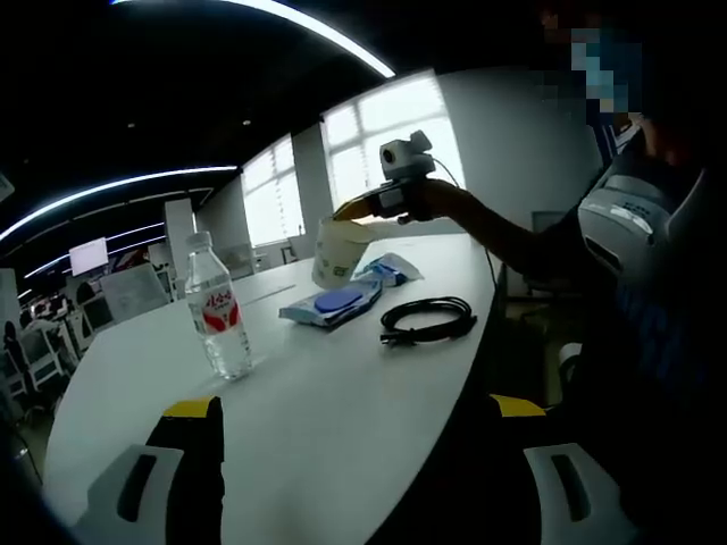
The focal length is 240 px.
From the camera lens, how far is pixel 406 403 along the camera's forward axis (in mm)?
187

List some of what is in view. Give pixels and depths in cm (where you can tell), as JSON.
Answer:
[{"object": "paper cup", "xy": [336, 252], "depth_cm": 29.4}, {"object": "white table", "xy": [318, 397], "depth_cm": 21.1}, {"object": "blue wipes pack", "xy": [329, 304], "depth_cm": 43.5}, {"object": "coiled black cable", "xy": [426, 320]}]

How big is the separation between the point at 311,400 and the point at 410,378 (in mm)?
97

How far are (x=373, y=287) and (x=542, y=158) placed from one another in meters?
2.368

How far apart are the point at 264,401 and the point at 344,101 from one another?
3.564 meters

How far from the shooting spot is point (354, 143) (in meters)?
2.744

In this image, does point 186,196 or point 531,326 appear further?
point 186,196

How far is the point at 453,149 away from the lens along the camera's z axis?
2.116 meters

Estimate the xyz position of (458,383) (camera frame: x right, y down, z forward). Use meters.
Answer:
(0.090, 0.087, 0.198)

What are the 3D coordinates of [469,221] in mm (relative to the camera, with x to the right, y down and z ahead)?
(179, -110, 358)

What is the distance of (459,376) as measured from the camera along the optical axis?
0.207 m

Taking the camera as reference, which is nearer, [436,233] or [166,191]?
[436,233]

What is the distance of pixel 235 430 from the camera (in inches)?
6.56

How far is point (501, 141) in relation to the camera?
1.758 m

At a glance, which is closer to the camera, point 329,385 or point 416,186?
point 329,385

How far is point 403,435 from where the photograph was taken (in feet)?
0.500

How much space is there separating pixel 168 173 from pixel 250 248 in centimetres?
255.8

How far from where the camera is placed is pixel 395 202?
0.318 metres
